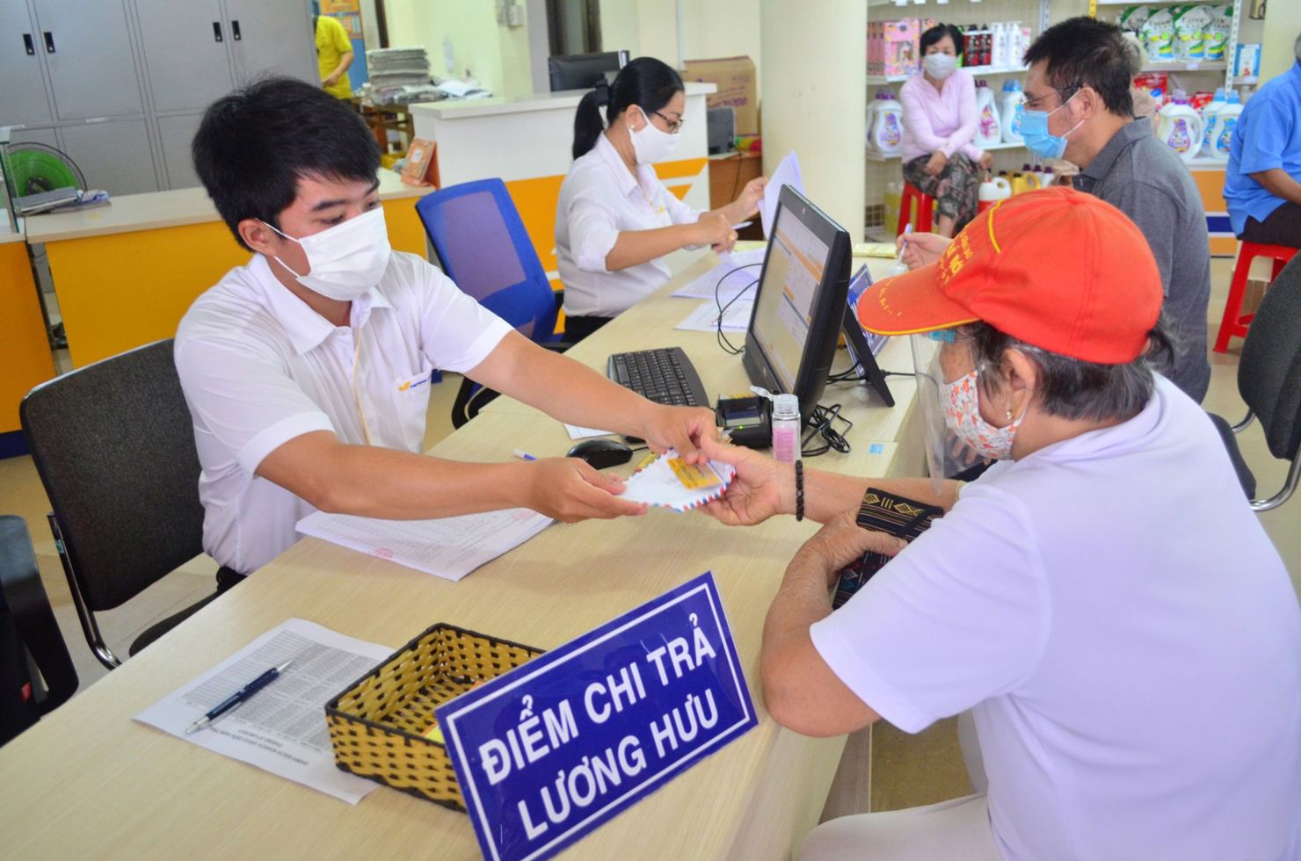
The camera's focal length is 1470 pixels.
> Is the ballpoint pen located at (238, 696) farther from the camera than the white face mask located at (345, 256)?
no
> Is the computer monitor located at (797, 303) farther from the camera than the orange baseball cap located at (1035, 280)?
yes
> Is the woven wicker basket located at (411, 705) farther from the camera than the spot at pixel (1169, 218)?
no
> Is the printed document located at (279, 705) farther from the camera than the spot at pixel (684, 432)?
no
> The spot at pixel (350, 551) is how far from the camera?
159.7 cm
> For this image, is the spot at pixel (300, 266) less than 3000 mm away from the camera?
yes
